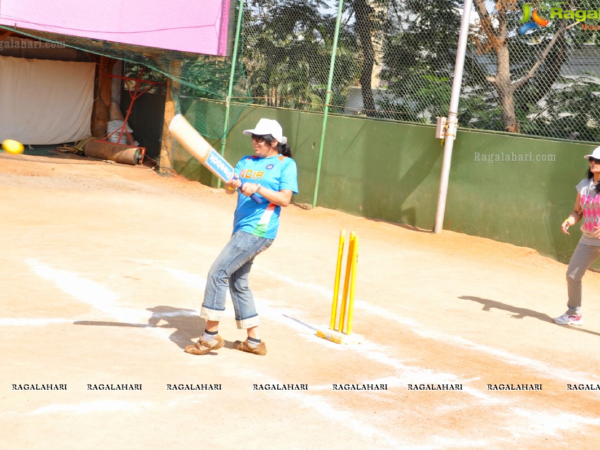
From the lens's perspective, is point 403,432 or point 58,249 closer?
point 403,432

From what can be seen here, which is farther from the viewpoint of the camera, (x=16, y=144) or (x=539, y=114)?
(x=539, y=114)

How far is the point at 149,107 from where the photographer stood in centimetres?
2173

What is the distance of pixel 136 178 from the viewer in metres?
17.7

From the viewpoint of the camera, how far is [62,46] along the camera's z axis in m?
21.8

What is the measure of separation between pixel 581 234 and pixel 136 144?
1471 cm

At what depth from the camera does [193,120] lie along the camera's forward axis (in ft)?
58.5

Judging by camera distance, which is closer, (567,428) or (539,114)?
(567,428)

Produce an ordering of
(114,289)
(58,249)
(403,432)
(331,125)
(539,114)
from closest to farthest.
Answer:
(403,432)
(114,289)
(58,249)
(539,114)
(331,125)

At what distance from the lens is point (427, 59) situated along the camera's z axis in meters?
13.4

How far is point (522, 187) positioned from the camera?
37.5 ft

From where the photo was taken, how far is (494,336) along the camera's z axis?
6767 mm

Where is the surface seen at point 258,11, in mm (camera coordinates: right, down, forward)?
(-1003, -5196, 17181)

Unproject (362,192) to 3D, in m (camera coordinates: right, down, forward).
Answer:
(1.24, -0.65, 14.00)

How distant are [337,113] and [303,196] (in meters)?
1.94

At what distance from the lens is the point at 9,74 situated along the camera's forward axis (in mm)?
20665

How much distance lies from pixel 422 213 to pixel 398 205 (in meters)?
0.60

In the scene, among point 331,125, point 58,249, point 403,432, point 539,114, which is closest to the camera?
point 403,432

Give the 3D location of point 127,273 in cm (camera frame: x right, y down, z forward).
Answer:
(-195, 55, 804)

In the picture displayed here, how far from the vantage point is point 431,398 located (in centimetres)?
497

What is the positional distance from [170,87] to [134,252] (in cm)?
1013

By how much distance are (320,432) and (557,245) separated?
7.75m

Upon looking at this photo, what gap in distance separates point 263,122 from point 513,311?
4.06 m
